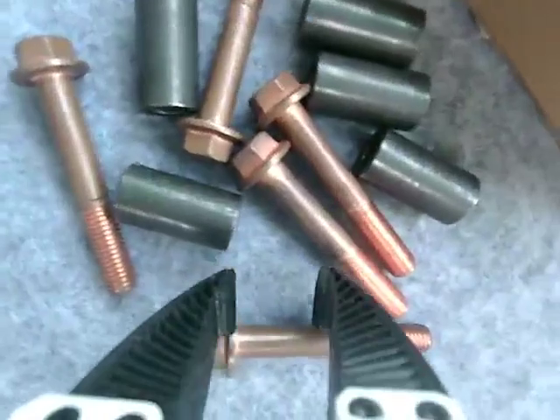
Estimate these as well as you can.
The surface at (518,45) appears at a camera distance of 4.9 inches.
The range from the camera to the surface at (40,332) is 5.0 inches.
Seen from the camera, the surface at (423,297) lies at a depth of 5.5 inches.
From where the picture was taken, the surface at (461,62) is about 5.2 inches away.
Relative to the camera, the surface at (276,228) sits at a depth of 5.2 inches.
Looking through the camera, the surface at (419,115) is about 4.8 inches away.
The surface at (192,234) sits 4.6 inches from the camera.
